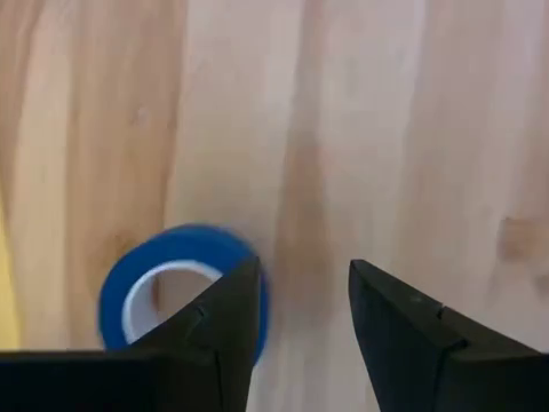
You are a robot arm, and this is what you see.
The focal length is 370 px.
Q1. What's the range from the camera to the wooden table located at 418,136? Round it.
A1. Around 15 cm.

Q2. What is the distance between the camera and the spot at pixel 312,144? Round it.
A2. Around 15 cm.

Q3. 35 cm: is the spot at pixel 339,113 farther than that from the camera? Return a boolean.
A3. False

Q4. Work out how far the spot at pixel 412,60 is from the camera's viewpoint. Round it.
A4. Around 15 cm.

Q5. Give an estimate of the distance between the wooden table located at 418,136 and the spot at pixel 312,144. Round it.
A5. Around 4 cm.

